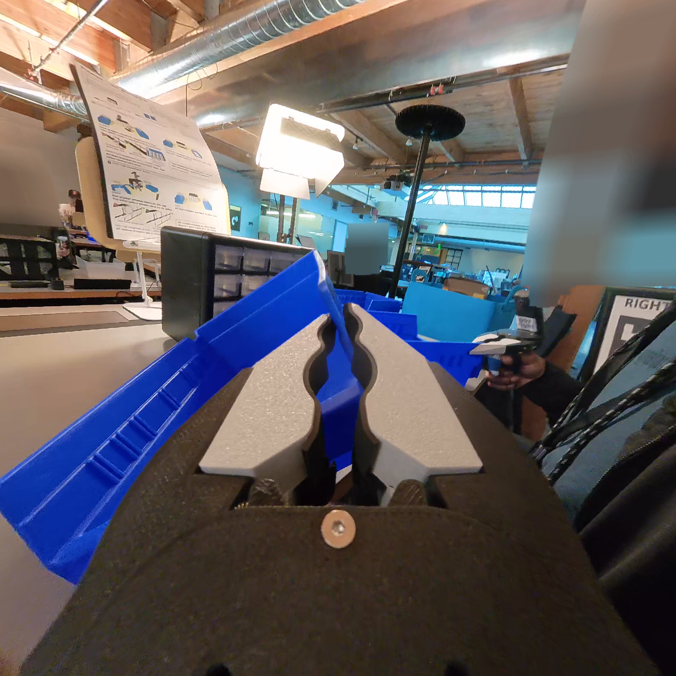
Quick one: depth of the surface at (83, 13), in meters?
3.120 meters.
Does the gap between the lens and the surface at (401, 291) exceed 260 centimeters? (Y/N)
Y.
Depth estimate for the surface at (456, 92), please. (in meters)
3.887 meters.
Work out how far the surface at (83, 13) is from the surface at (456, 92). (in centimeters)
449.3 centimeters.
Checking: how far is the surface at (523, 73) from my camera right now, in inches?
107.3 inches.
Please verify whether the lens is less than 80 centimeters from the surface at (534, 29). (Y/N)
N.
